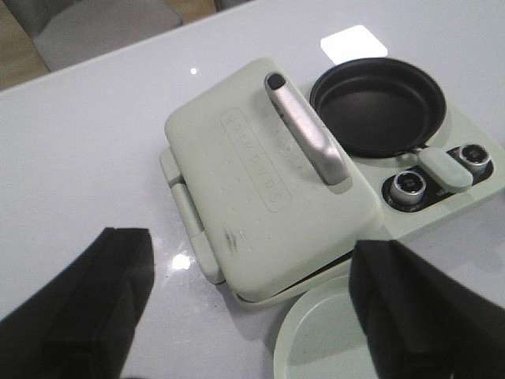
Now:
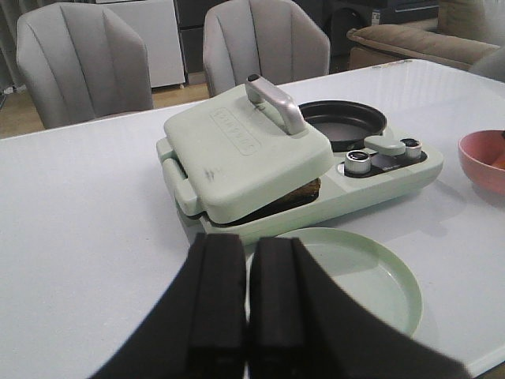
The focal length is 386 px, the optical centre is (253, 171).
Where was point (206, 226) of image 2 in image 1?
[231, 289]
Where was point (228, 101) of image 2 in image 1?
[242, 95]
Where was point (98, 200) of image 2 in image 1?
[103, 209]
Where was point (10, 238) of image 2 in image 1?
[18, 270]
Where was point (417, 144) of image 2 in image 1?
[484, 156]
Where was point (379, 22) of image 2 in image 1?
out of view
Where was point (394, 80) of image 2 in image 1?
out of view
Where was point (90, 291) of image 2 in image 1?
hidden
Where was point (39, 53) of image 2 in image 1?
out of view
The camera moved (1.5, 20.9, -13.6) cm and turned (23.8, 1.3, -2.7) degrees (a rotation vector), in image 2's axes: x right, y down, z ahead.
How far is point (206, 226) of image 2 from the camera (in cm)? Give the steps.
In image 1: (231, 289)
Lens distortion: small
Corrected for the turn = (231, 289) rotated by (-23.8, -1.3, 2.7) degrees = (204, 503)
Shift in y = 503 − 226 = 277 px
Pixels from centre = 503 − 171 = 332 px
Depth = (focal length × move down − pixels from centre × move ahead) / shift = (386 × 20.9 − 332 × (-13.6)) / 277 = (8067.4 − (-4515.2)) / 277 = 12582.6 / 277 = 45.4 cm
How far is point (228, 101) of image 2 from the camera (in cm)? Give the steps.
In image 1: (242, 95)
Lens distortion: small
Corrected for the turn = (242, 95) rotated by (-23.8, -1.3, 2.7) degrees = (233, 257)
Shift in y = 257 − 101 = 156 px
Pixels from centre = 257 − 171 = 86 px
Depth = (focal length × move down − pixels from centre × move ahead) / shift = (386 × 20.9 − 86 × (-13.6)) / 156 = (8067.4 − (-1169.6)) / 156 = 9237 / 156 = 59.2 cm
